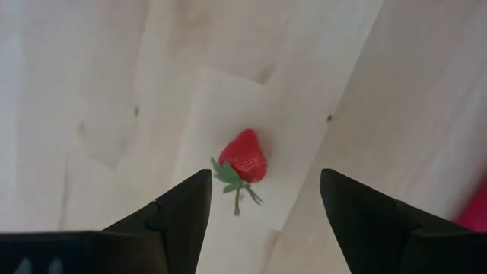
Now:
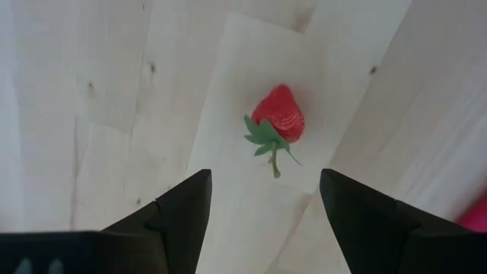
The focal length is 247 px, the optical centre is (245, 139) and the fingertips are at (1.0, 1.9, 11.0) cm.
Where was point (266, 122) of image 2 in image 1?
[227, 164]
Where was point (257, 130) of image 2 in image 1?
[221, 170]
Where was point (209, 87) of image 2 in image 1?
[184, 129]
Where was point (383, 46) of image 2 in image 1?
[337, 98]
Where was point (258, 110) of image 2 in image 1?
[224, 152]
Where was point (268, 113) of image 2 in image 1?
[230, 156]
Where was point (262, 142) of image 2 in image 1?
[229, 181]
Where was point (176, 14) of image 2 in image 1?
[158, 66]
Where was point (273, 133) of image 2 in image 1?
[234, 174]
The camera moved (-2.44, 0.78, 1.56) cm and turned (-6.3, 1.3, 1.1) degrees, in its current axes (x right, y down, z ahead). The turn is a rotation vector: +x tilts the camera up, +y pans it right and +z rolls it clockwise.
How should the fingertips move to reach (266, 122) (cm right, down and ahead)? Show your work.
In image 1: (227, 164)
Lens distortion: small
With the camera's turn undone = (227, 164) rotated by (6.3, -1.3, -1.1) degrees = (222, 137)
Shift in x = 222 − 266 = -44 px
Pixels from centre = 222 − 245 = -23 px
Depth = (focal length × move right − pixels from centre × move ahead) ÷ shift = (247 × (-2.44) − (-23) × 1.56) ÷ (-44) = (-602.68 − (-35.88)) ÷ (-44) = -566.8 ÷ (-44) = 12.9 cm
Right of the camera = (x − centre x) × depth ÷ focal length = (266 − 245) × 12.9 ÷ 247 = 1.1 cm
Down from the camera = (y − centre y) × depth ÷ focal length = (122 − 139) × 12.9 ÷ 247 = -0.9 cm
Offset = (right, down, depth) − fingertips = (1.1, -0.9, 12.9) − (1.0, 1.9, 11.0) = (0.1, -2.8, 1.9) cm
Is that point where the fingertips would close? no
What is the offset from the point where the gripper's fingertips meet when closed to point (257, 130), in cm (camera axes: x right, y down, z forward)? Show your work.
In image 1: (221, 170)
Lens distortion: small
With the camera's turn undone = (221, 170) rotated by (6.3, -1.3, -1.1) degrees = (216, 143)
Shift in x = 216 − 257 = -41 px
Pixels from centre = 216 − 245 = -29 px
Depth = (focal length × move right − pixels from centre × move ahead) ÷ shift = (247 × (-2.44) − (-29) × 1.56) ÷ (-41) = (-602.68 − (-45.24)) ÷ (-41) = -557.44 ÷ (-41) = 13.6 cm
Right of the camera = (x − centre x) × depth ÷ focal length = (257 − 245) × 13.6 ÷ 247 = 0.7 cm
Down from the camera = (y − centre y) × depth ÷ focal length = (130 − 139) × 13.6 ÷ 247 = -0.5 cm
Offset = (right, down, depth) − fingertips = (0.7, -0.5, 13.6) − (1.0, 1.9, 11.0) = (-0.3, -2.4, 2.6) cm
Is that point where the fingertips would close? no
